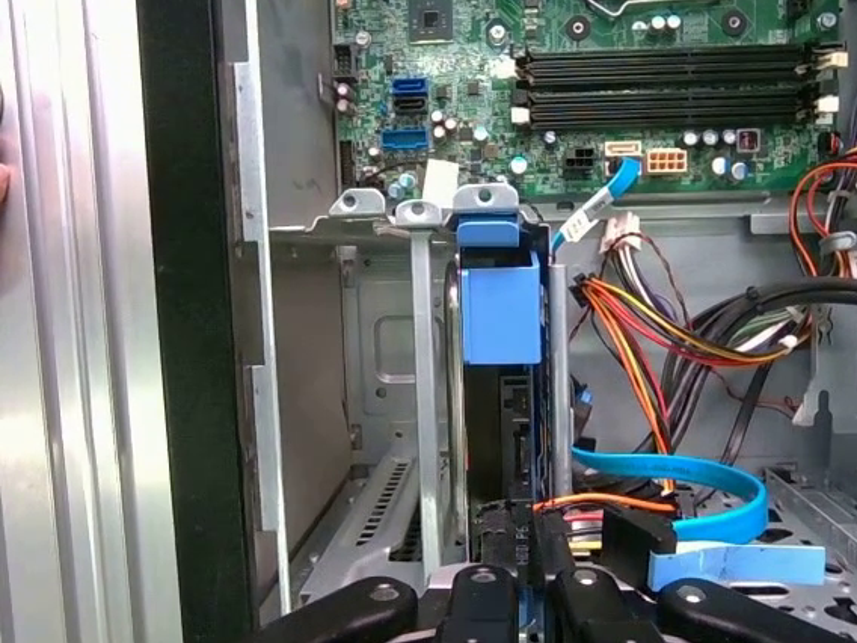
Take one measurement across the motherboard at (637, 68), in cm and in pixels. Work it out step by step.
Real size: about 24.0 cm
Opposite edges: (334, 68), (838, 68)
Size in pixels = 838 - 334 = 504 px
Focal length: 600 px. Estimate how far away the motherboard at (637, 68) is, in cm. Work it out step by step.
Distance from the camera = focal length * real size / size in pixels = 600 * 24.0 / 504 = 28.6 cm
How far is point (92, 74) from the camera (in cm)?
32.1
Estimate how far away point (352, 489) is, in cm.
29.7
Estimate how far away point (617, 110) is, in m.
0.290
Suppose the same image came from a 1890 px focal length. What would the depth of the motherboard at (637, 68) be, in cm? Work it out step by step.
Distance from the camera = focal length * real size / size in pixels = 1890 * 24.0 / 504 = 90.0 cm
